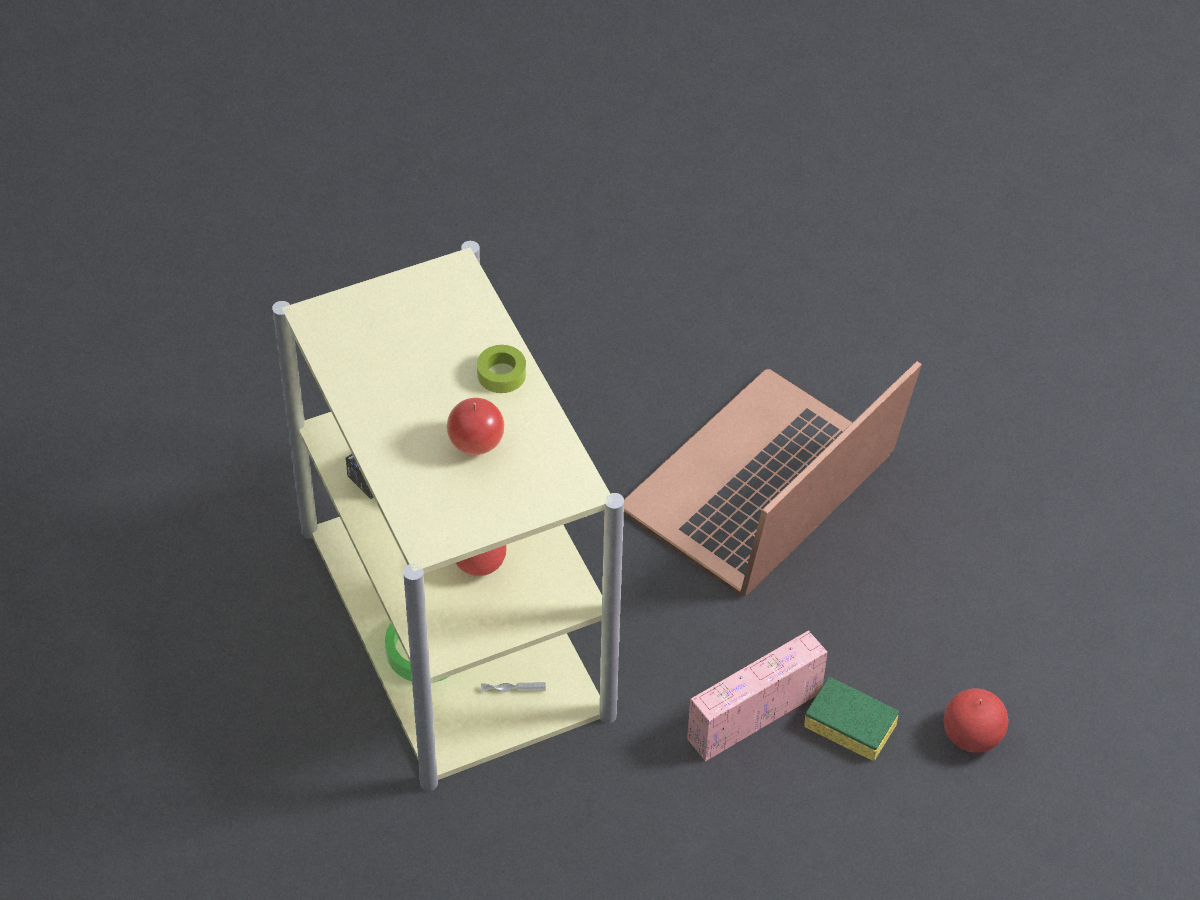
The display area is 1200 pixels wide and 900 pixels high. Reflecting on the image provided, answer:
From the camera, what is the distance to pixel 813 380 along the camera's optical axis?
344.0 centimetres

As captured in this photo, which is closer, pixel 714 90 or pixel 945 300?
pixel 945 300

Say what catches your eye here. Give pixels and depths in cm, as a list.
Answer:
- laptop (755,466): 333.3 cm

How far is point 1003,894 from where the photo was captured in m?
2.969

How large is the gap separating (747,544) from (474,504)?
58.6 centimetres

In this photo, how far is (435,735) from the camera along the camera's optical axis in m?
3.079

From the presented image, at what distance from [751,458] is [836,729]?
1.410ft

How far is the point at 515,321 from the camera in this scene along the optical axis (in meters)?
3.497

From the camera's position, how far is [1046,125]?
3.743 meters

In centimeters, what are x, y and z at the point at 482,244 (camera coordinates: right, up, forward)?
(-16.3, 28.5, 358.4)

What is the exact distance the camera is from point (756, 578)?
320.4cm

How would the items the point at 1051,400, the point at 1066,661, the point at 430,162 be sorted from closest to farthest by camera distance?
the point at 1066,661 → the point at 1051,400 → the point at 430,162

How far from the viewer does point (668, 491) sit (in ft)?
10.850

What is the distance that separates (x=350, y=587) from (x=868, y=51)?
1.212 m

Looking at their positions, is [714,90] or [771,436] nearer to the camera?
[771,436]

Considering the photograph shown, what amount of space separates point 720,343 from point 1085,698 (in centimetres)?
70.5

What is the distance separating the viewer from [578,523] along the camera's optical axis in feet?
10.790

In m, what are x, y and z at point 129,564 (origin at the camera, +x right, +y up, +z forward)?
(-0.589, -0.143, 3.240)
